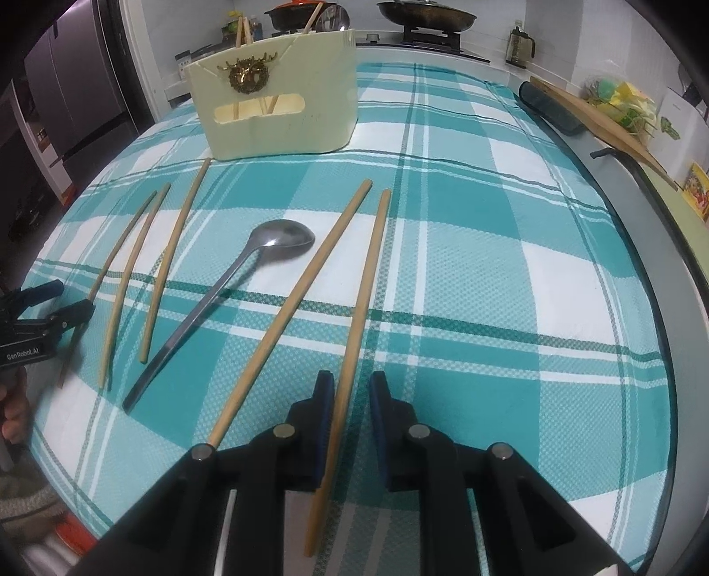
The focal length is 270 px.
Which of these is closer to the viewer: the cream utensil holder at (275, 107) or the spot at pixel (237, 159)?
The cream utensil holder at (275, 107)

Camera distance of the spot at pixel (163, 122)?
About 418 millimeters

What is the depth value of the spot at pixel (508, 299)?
About 145 millimeters

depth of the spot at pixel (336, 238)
About 174 millimeters

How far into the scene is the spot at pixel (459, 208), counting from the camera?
About 186 millimeters

